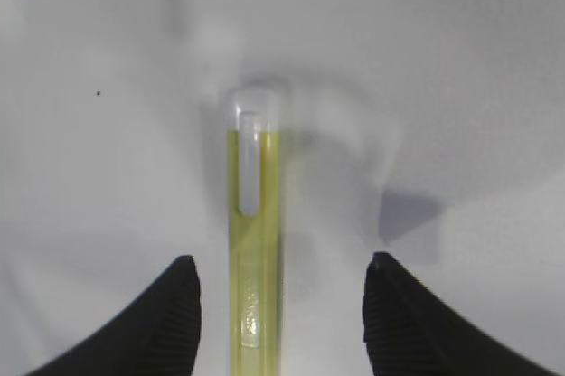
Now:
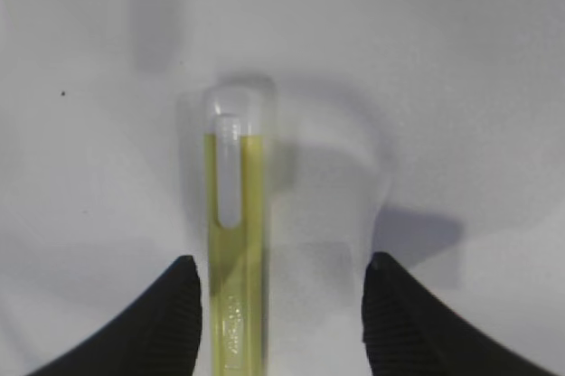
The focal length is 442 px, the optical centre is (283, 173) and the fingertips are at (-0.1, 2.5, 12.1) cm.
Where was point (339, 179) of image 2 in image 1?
[344, 167]
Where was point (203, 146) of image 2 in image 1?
[226, 142]
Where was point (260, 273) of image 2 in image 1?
[276, 257]
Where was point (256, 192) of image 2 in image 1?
[273, 182]
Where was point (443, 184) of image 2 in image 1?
[434, 171]
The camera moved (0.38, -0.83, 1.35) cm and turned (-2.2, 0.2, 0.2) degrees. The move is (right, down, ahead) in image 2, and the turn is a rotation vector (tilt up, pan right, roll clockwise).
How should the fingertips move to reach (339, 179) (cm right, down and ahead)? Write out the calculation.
Match in image 1: (344, 167)
Lens distortion: small
Without the rotation = (344, 167) rotated by (2.2, -0.2, -0.2) degrees = (342, 150)
Disparity in y = 150 - 179 = -29 px
Pixels from centre = 150 - 173 = -23 px
Depth = (focal length × move down - pixels from centre × move ahead) / disparity = (442 × (-0.83) - (-23) × 1.35) / (-29) = (-366.86 - (-31.05)) / (-29) = -335.81 / (-29) = 11.6 cm
Right of the camera = (x - centre x) × depth / focal length = (339 - 283) × 11.6 / 442 = 1.5 cm
Down from the camera = (y - centre y) × depth / focal length = (179 - 173) × 11.6 / 442 = 0.2 cm
From the fingertips = (right, down, depth) - fingertips = (1.5, 0.2, 11.6) - (-0.1, 2.5, 12.1) = (1.6, -2.3, -0.5) cm
Is that point where the fingertips would close? no
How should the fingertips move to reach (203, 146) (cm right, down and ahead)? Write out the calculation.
Match in image 1: (226, 142)
Lens distortion: small
Without the rotation = (226, 142) rotated by (2.2, -0.2, -0.2) degrees = (224, 125)
Disparity in x = 224 - 203 = 21 px
Pixels from centre = 224 - 283 = -59 px
Depth = (focal length × move right - pixels from centre × move ahead) / disparity = (442 × 0.38 - (-59) × 1.35) / 21 = (167.96 - (-79.65)) / 21 = 247.61 / 21 = 11.8 cm
Right of the camera = (x - centre x) × depth / focal length = (203 - 283) × 11.8 / 442 = -2.1 cm
Down from the camera = (y - centre y) × depth / focal length = (146 - 173) × 11.8 / 442 = -0.7 cm
From the fingertips = (right, down, depth) - fingertips = (-2.1, -0.7, 11.8) - (-0.1, 2.5, 12.1) = (-2.0, -3.2, -0.3) cm
Is that point where the fingertips would close? no
